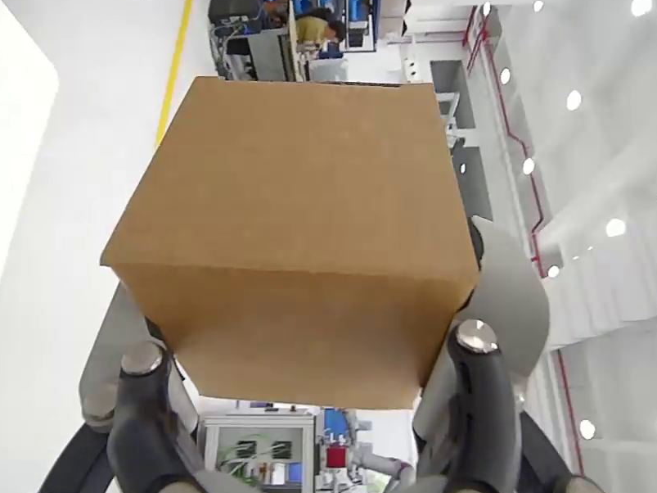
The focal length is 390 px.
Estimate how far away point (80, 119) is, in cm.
178.5
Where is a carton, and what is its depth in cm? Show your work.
Location: (293, 240)
Endpoints: (111, 236), (472, 250)
Size in the image = sqrt((472 - 111)**2 + (250 - 236)**2) = 361 px
True size ~ 7.7 cm
Distance = focal length * true size / size in the image = 390 * 7.7 / 361 = 8.3 cm
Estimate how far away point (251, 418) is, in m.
2.94
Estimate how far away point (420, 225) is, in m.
0.09
